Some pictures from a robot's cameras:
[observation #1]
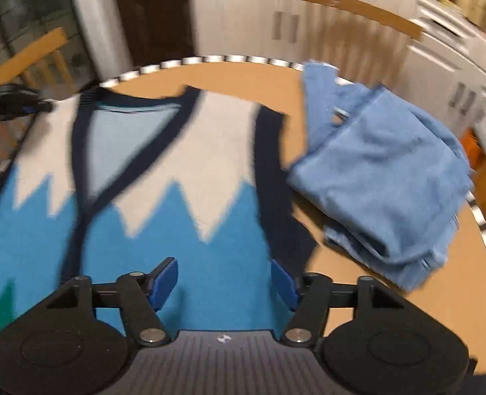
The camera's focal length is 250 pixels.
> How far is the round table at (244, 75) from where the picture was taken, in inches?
14 inches.
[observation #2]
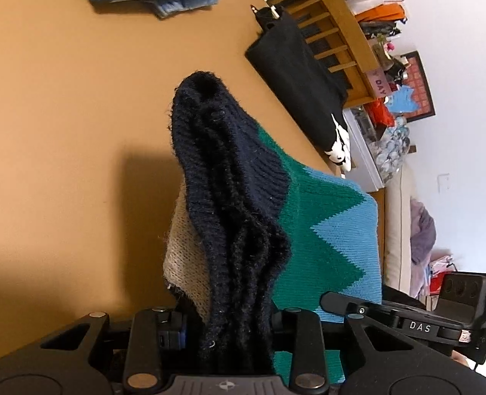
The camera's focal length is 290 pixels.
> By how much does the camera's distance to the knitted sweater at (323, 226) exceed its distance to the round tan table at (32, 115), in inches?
3 inches.
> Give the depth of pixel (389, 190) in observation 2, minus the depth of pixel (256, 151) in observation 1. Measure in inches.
42 inches.
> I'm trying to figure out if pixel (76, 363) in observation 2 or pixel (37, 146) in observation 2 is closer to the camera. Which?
Pixel (76, 363) in observation 2.
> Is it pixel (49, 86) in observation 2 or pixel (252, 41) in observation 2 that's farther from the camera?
Pixel (252, 41) in observation 2.
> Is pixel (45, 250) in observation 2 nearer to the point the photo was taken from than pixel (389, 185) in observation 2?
Yep.
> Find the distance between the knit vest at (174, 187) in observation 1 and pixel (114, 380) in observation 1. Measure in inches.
8 inches.
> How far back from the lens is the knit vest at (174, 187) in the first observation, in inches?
9 inches.
